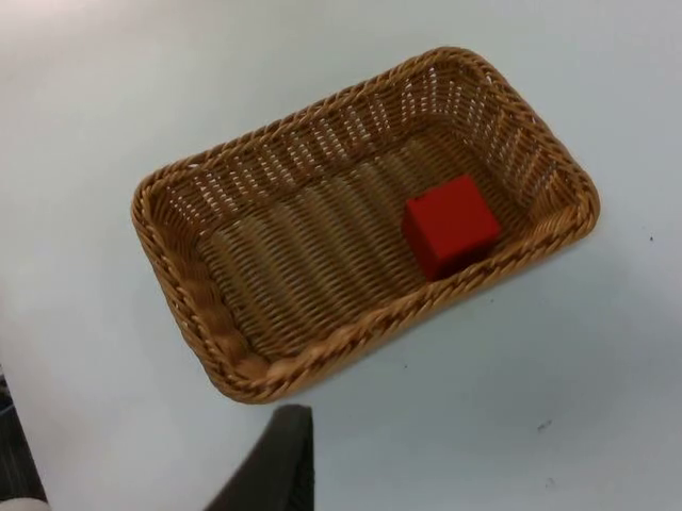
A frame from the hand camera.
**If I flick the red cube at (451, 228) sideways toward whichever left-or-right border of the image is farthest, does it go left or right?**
left

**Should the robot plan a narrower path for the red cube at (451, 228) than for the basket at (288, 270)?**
yes

